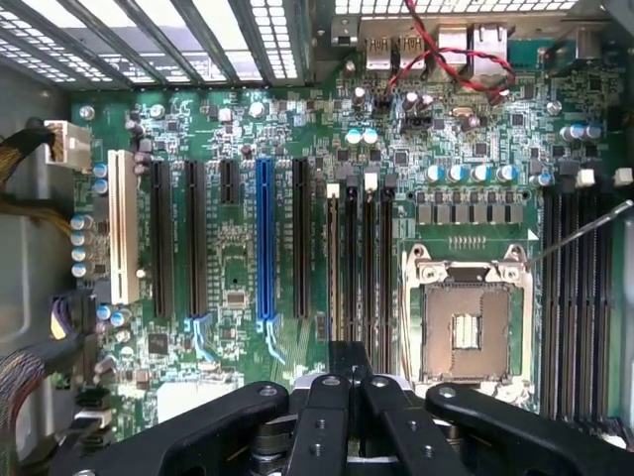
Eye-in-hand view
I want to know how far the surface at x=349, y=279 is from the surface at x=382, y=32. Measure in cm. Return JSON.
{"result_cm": 13.3}
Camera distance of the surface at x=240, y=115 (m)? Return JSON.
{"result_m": 0.227}
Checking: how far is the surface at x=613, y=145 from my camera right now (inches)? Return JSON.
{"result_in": 8.7}
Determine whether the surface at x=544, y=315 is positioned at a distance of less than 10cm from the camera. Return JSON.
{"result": false}
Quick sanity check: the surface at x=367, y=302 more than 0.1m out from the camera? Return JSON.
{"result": true}
